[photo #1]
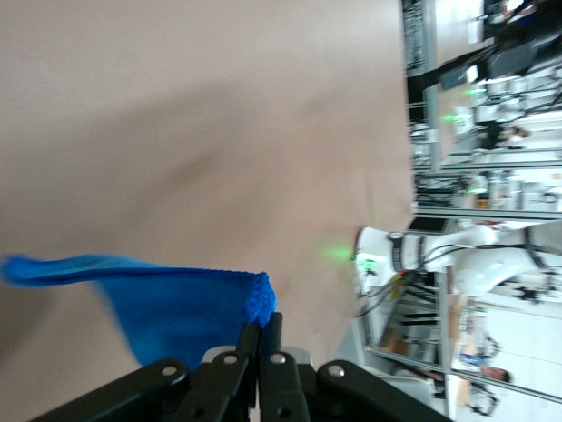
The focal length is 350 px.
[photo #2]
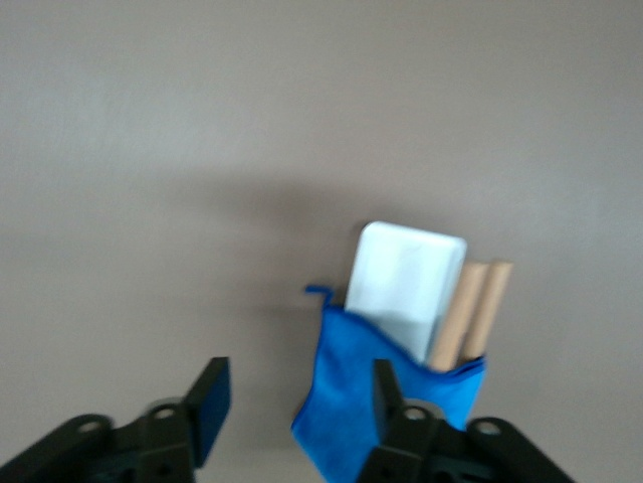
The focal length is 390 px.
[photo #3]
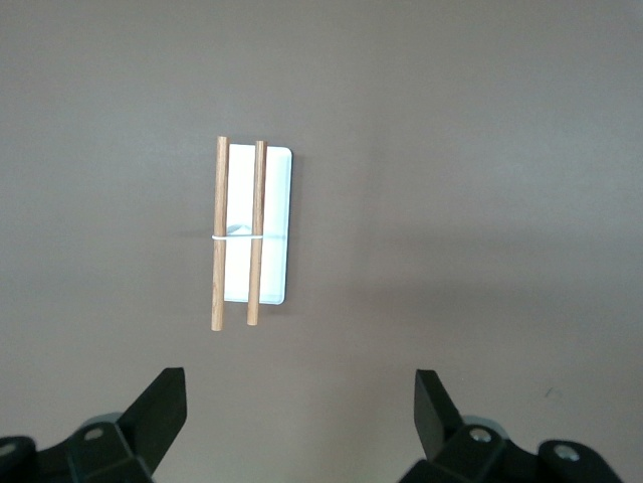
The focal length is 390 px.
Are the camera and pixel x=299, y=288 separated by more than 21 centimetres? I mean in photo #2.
yes
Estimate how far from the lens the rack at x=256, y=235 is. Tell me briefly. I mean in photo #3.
Depth: 50.9 centimetres.
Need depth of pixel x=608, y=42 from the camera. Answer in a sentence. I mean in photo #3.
Pixel x=608, y=42 sits about 56.7 centimetres away.
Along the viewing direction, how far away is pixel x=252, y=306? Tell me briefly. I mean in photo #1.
15.4 centimetres, roughly.
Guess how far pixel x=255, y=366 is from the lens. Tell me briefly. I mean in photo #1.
Estimated at 12.2 centimetres.
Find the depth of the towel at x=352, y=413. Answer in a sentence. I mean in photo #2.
I'd estimate 33.8 centimetres.
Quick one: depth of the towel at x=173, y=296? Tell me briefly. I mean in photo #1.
Somewhere near 20.8 centimetres.
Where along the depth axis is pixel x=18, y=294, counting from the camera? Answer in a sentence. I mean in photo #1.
Pixel x=18, y=294 sits about 37.9 centimetres away.
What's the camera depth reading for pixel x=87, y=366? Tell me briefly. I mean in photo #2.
Approximately 34.6 centimetres.
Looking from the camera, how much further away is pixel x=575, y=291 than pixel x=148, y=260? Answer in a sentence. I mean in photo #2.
Pixel x=575, y=291 is 9.4 centimetres farther back.
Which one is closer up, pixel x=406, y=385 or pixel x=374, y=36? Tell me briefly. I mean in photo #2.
Should be pixel x=406, y=385.
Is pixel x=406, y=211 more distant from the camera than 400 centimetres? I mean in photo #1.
no
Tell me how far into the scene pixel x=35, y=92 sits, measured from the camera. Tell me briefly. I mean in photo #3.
About 58.0 centimetres from the camera.
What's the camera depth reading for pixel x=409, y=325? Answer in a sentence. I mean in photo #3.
Pixel x=409, y=325 sits about 62.5 centimetres away.
